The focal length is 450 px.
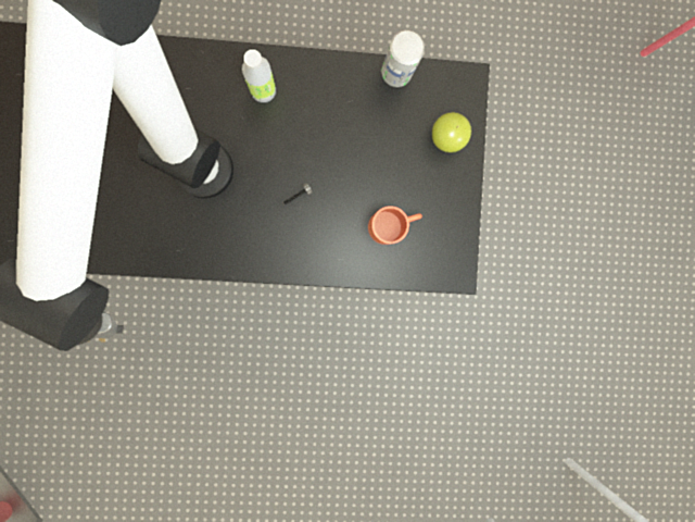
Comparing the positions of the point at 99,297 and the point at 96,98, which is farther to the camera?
the point at 99,297

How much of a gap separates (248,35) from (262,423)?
1.42m

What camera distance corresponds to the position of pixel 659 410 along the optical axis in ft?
5.82

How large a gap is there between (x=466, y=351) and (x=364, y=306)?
427 millimetres

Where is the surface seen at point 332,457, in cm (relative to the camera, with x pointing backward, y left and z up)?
(-169.4, 5.5, -73.1)

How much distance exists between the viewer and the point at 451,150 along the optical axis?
0.95 m

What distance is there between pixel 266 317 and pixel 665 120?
1.71 m

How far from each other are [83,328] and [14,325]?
73 mm

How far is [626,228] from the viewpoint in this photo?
1.76m

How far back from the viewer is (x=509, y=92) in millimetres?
1722

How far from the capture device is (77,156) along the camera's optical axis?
0.45 m

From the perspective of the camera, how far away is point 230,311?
65.50 inches

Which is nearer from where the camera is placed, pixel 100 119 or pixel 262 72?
pixel 100 119

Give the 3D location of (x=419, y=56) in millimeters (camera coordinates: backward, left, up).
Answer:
(-862, -137, 389)

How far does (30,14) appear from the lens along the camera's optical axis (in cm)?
38.5

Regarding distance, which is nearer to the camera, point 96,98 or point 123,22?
point 123,22

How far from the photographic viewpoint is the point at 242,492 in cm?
167.4
